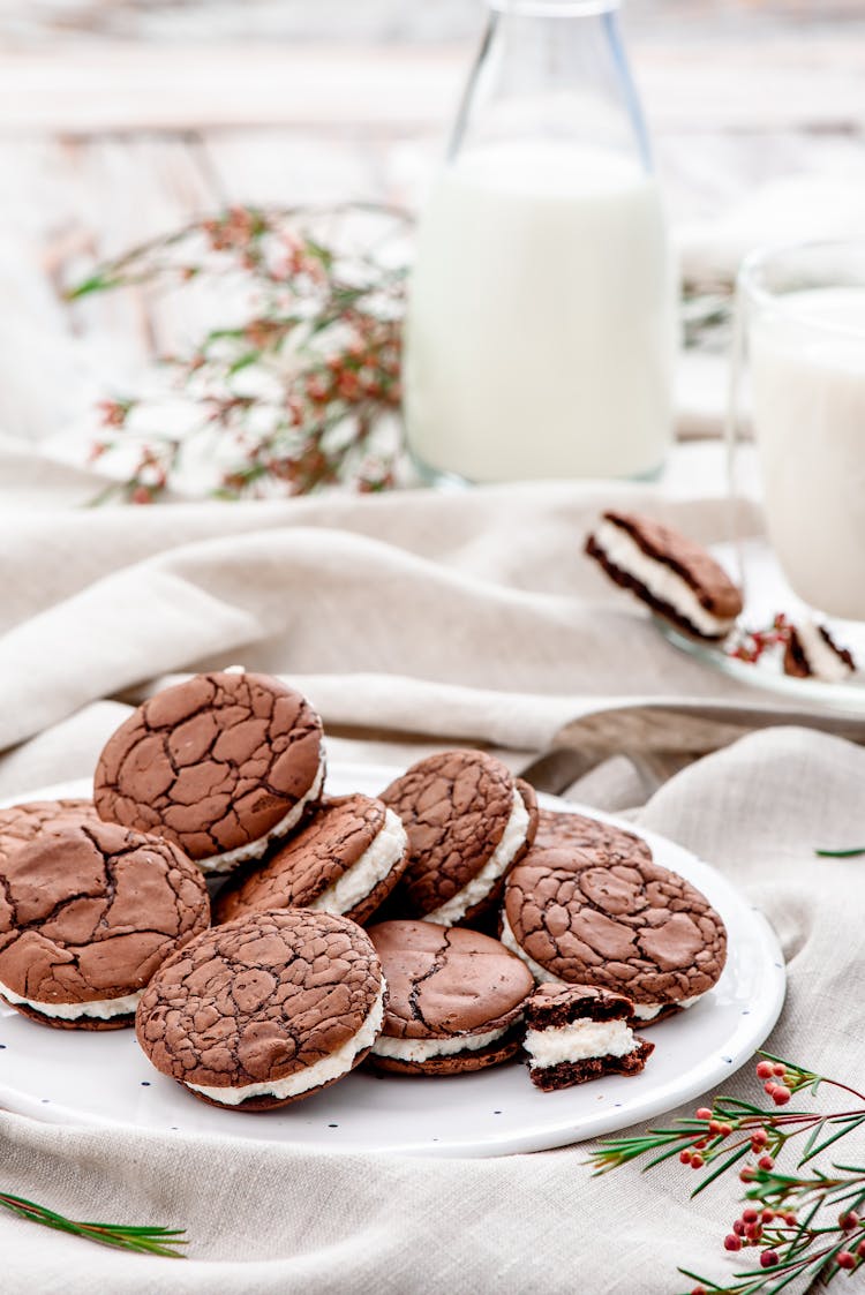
[INFO] range to the milk in glass at (540, 316): 0.96m.
[INFO] the chocolate sandwich cookie at (265, 1009) depth from viewpoint: 0.62m.
[INFO] the chocolate sandwich cookie at (265, 1009) to the milk in glass at (540, 316) dist: 0.41m.
[INFO] camera distance the dried flower branch at (270, 358) minus the spot at pixel (827, 946): 0.37m.
[INFO] distance between the spot at pixel (849, 671) and the dried flower branch at (270, 358): 0.33m.
[INFO] viewer distance to the spot at pixel (849, 671): 0.83m.
